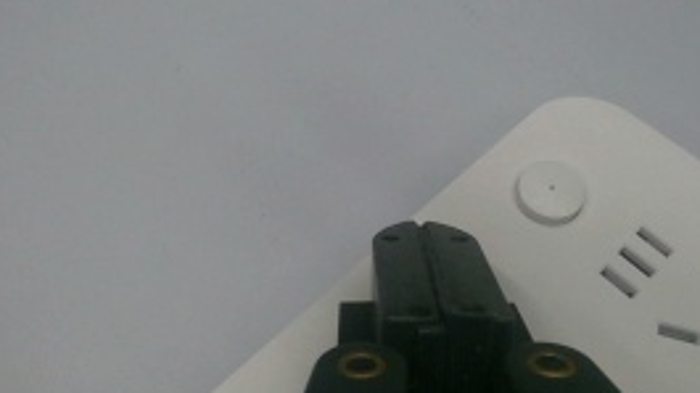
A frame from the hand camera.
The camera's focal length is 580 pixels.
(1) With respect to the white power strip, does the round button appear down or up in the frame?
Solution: up
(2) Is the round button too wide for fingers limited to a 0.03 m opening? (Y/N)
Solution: N
